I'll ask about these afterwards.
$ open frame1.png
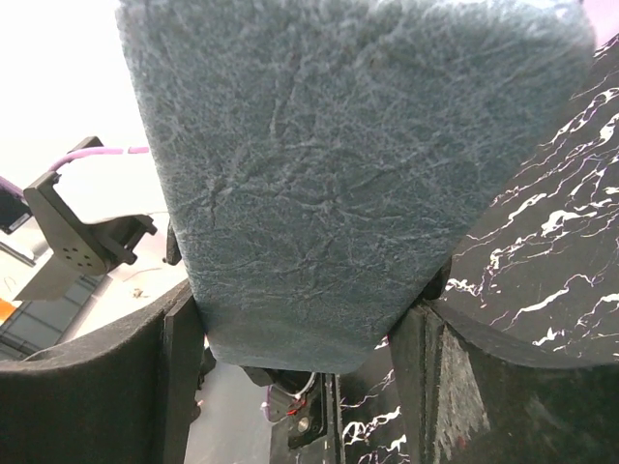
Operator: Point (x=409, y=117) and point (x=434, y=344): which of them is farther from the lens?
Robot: Point (x=434, y=344)
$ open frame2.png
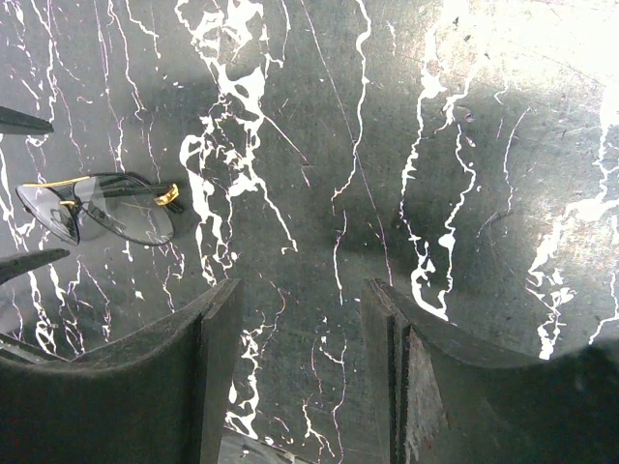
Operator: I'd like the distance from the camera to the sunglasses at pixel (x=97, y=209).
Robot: ~27.0 centimeters
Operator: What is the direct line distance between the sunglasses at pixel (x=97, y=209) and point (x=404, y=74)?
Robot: ~22.6 centimeters
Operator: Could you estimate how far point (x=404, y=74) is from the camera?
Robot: ~16.3 centimeters
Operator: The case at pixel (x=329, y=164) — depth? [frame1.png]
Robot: ~7.0 centimeters
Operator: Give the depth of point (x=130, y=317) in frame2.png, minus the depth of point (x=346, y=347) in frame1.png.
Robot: 15.1 centimeters
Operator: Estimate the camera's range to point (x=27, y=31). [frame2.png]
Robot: ~24.2 centimeters
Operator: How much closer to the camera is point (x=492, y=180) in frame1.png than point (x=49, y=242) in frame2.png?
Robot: 23.4 centimeters
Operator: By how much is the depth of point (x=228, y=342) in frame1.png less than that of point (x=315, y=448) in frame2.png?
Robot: 11.4 centimeters
